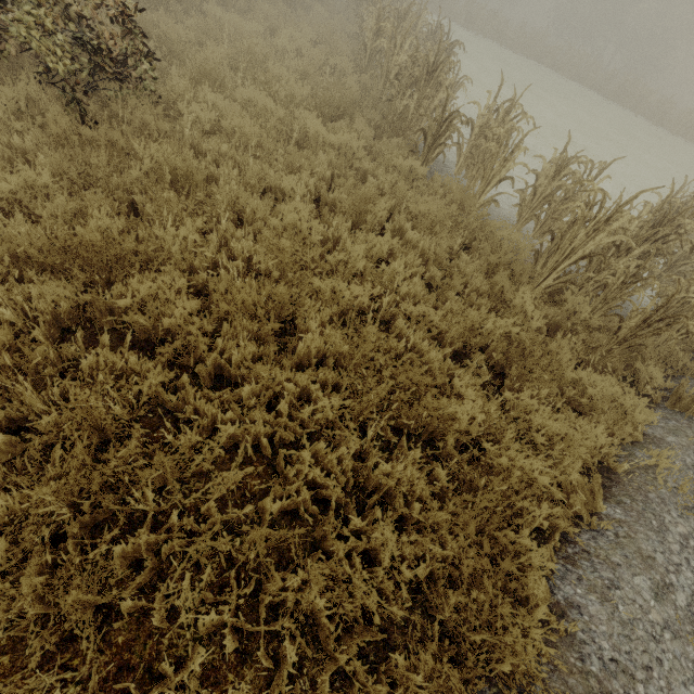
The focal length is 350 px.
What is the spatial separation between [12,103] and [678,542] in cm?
838

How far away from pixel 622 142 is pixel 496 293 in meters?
23.4

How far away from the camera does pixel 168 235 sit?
3.70 m

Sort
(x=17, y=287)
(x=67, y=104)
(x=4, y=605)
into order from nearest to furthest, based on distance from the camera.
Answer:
1. (x=4, y=605)
2. (x=17, y=287)
3. (x=67, y=104)

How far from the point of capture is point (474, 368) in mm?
4152

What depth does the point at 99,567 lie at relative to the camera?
6.89 ft

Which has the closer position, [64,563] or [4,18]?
[64,563]

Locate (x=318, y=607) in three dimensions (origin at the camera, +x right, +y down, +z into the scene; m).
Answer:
(-0.19, 1.70, 2.26)

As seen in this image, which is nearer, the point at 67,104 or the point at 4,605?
the point at 4,605

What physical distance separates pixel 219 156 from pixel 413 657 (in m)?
6.24

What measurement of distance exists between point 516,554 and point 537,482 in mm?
639

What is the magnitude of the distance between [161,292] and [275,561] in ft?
7.84

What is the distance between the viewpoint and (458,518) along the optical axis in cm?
281

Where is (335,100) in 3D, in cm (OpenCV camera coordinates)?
(-23, -504, 709)

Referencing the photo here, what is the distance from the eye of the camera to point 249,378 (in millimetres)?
3143

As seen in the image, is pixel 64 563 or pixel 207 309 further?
pixel 207 309

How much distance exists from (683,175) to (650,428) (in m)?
23.9

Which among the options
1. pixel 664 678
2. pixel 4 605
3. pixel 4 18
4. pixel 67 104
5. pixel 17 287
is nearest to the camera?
pixel 4 605

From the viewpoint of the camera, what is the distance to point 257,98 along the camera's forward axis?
20.1 ft

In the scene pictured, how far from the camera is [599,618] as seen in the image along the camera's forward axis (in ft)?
8.29

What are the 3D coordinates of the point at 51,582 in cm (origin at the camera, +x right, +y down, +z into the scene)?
(-177, 141, 208)

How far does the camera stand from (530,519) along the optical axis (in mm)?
2990

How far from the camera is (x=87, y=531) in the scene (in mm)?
2289
